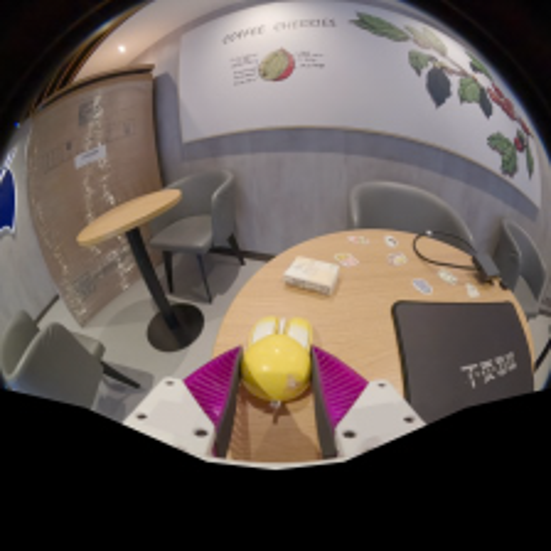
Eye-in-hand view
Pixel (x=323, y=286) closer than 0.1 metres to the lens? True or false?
false

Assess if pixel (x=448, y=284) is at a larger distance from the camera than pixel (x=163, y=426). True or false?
true

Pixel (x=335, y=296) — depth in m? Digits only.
0.267

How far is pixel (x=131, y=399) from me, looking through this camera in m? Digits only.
0.813

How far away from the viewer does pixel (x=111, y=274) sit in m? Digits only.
1.450

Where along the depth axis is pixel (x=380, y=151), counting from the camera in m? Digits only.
0.985

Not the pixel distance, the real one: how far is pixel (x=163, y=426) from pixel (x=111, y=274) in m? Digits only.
1.950

